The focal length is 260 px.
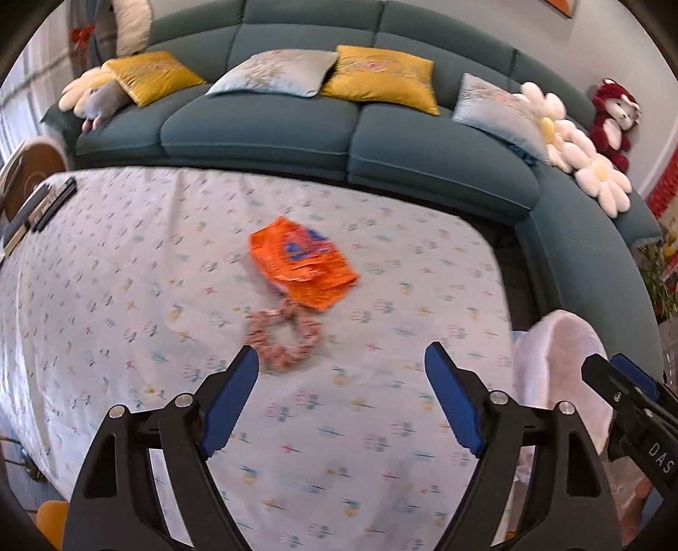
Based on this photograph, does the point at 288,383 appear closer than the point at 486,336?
Yes

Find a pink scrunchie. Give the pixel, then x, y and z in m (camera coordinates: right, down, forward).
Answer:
(282, 337), at (-0.059, 0.064, 0.259)

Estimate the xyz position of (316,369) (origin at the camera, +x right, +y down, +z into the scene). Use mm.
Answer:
(-23, 93, 245)

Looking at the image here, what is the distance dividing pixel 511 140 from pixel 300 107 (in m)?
0.778

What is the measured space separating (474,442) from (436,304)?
0.842 feet

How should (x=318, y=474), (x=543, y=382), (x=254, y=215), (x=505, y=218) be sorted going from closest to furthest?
(x=318, y=474)
(x=543, y=382)
(x=254, y=215)
(x=505, y=218)

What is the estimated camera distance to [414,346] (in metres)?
0.271

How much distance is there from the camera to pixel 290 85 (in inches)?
27.88

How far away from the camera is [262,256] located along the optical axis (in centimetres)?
29.0

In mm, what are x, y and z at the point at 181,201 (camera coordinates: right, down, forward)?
(-256, -118, 353)

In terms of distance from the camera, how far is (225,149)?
0.728m

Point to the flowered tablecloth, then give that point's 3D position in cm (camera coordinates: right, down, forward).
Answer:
(382,424), at (4.1, 14.4, 22.0)

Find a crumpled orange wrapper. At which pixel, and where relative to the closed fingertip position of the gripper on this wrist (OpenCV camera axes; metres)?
(303, 263), offset (-0.039, -0.048, 0.148)

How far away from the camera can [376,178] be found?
0.803 meters

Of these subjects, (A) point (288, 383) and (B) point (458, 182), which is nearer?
(A) point (288, 383)

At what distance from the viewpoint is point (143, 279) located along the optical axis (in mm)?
268

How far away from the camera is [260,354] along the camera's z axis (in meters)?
0.235

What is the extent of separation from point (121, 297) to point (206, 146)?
2.227 ft

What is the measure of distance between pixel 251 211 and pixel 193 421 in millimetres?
334

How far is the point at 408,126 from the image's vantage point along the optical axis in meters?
0.706
